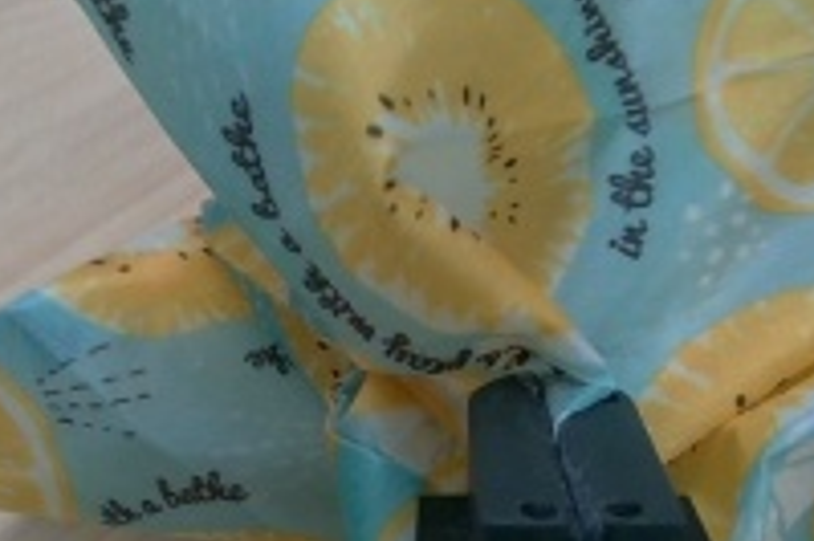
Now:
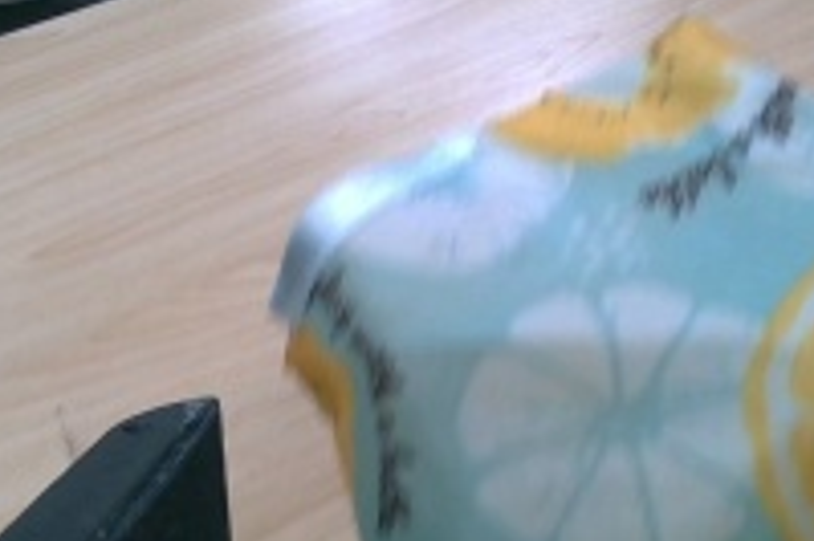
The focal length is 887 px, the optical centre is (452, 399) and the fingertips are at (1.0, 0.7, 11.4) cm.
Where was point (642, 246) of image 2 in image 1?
out of view
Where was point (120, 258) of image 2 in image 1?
out of view
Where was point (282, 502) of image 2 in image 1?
[69, 222]
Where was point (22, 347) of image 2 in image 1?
out of view
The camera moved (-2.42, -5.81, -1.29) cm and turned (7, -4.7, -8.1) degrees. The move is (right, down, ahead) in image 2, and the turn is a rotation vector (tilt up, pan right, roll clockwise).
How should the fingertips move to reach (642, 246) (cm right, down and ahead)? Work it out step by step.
Match in image 1: out of view, so can't triangulate
Depth by eye: about 13.4 cm
Right of the camera = (x - centre x) * depth / focal length = (642 - 452) * 13.4 / 887 = 2.9 cm
Down from the camera = (y - centre y) * depth / focal length = (246 - 399) * 13.4 / 887 = -2.3 cm
Offset = (right, down, depth) - fingertips = (2.9, -2.3, 13.4) - (1.0, 0.7, 11.4) = (1.9, -3.0, 2.0) cm
Between the fingers? no
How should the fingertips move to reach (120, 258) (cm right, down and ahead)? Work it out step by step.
Match in image 1: out of view, so can't triangulate
Depth by eye: about 32.0 cm
Right of the camera = (x - centre x) * depth / focal length = (120 - 452) * 32.0 / 887 = -12.0 cm
Down from the camera = (y - centre y) * depth / focal length = (258 - 399) * 32.0 / 887 = -5.1 cm
Offset = (right, down, depth) - fingertips = (-12.0, -5.1, 32.0) - (1.0, 0.7, 11.4) = (-13.0, -5.8, 20.6) cm
Between the fingers? no
